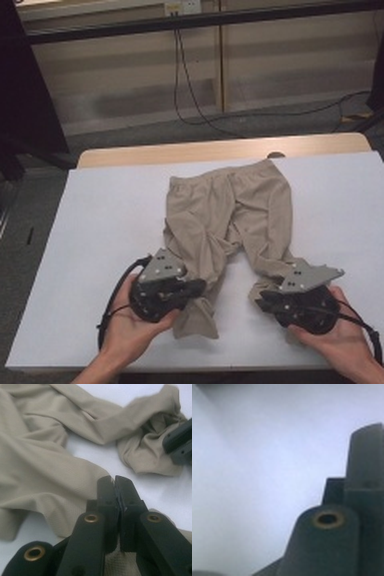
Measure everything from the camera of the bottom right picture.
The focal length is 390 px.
depth check: the point at x=194, y=442 beyond the point at x=231, y=564?
Answer: yes
Compute the norm of the vector from the point at x=357, y=402 to the point at x=231, y=564. [centimeters] A rough figure will do. Reply in plain English.
Answer: That's roughly 8 cm.
Check: the point at x=292, y=432 nearer than 40 cm to camera?
Answer: yes
Checking: how far is the point at x=277, y=517 from my camera right now, in centimeters? A rough figure will do. Reply in plain English.
Answer: That's 15 cm.
How much distance separates the camera from the point at x=257, y=493, in centimeters? A rough figure will do. Reply in plain English.
Answer: Approximately 15 cm.
Depth reading at the point at x=357, y=402, in centimeters? A rough figure will do. Reply in plain English.
Answer: 16 cm, roughly.
